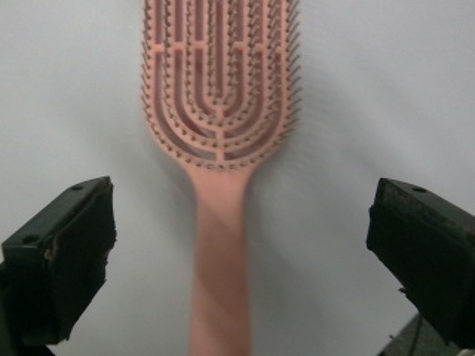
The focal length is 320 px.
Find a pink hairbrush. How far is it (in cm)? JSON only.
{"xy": [221, 68], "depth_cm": 14.8}
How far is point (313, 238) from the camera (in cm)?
15.8
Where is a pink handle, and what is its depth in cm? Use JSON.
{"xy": [221, 315], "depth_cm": 13.3}
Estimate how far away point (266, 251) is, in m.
0.16
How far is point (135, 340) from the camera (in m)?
0.16
